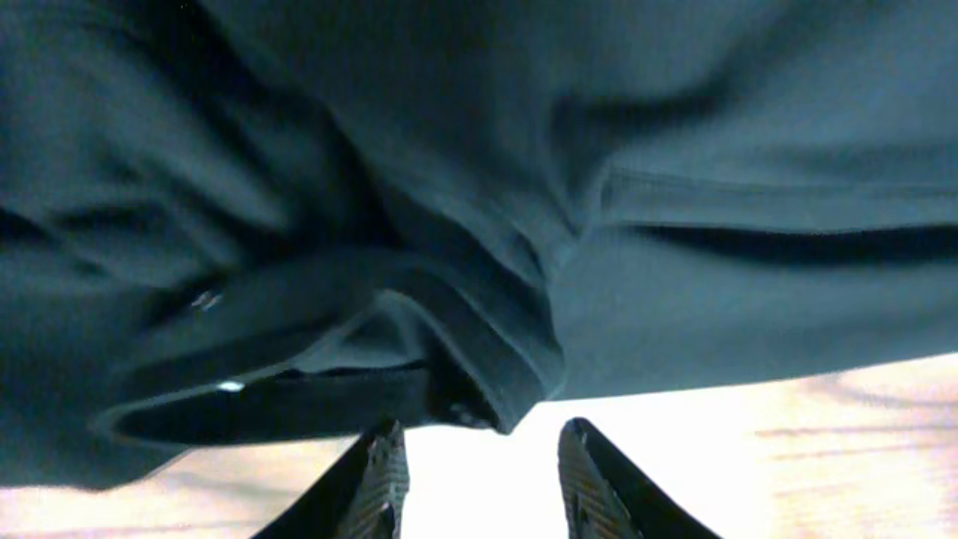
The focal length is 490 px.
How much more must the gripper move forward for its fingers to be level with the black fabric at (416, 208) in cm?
7.2
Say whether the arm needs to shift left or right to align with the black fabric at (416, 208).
left
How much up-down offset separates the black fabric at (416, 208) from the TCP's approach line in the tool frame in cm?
up: 2.3
